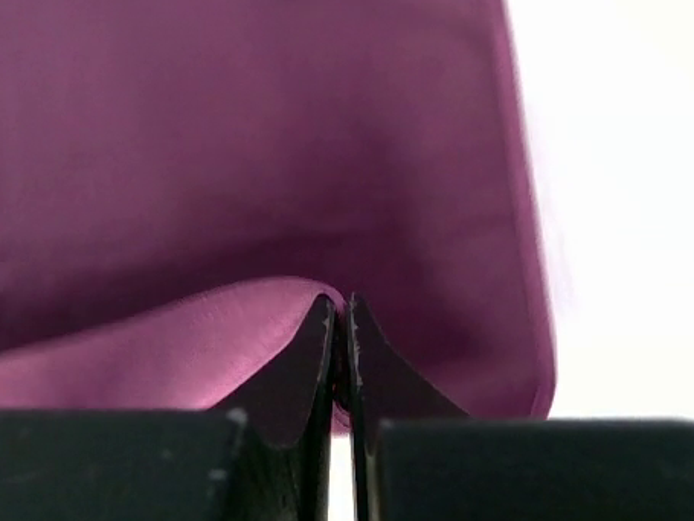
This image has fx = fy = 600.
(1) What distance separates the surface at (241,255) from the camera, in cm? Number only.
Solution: 23.2
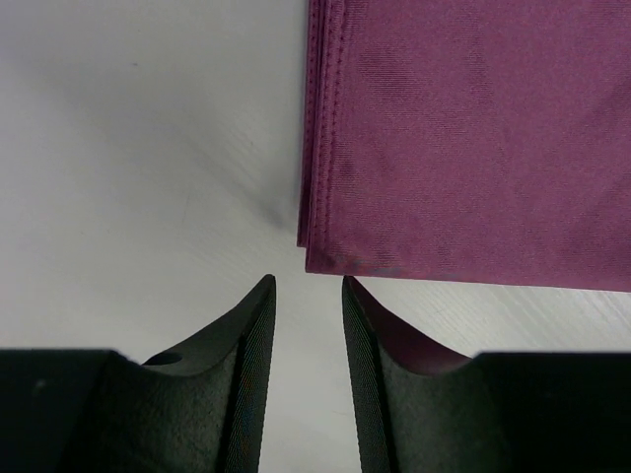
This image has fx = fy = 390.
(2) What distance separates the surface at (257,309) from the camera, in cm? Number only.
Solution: 10.7
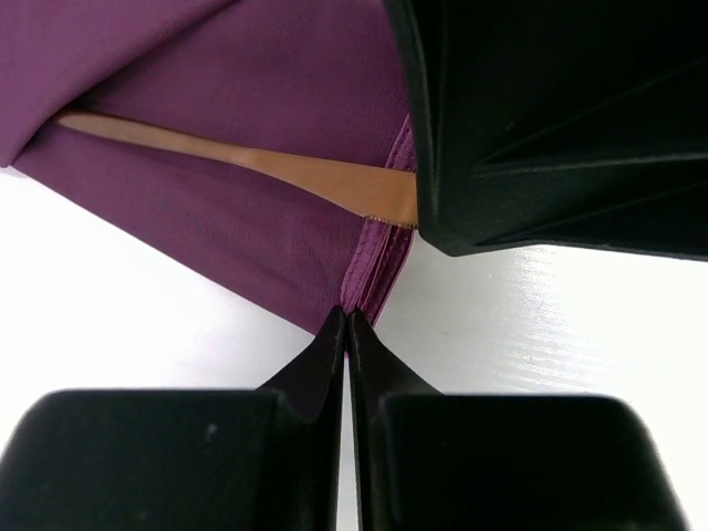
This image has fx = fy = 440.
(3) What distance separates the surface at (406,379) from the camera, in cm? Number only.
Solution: 8.8
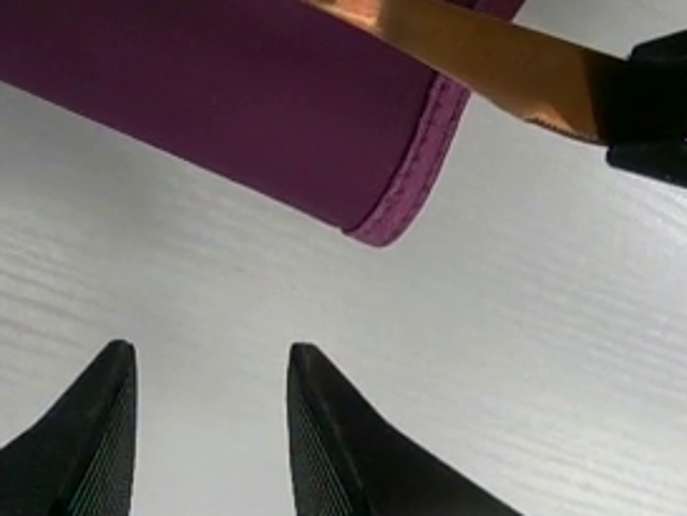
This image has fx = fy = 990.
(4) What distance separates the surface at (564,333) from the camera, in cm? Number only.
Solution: 23.4
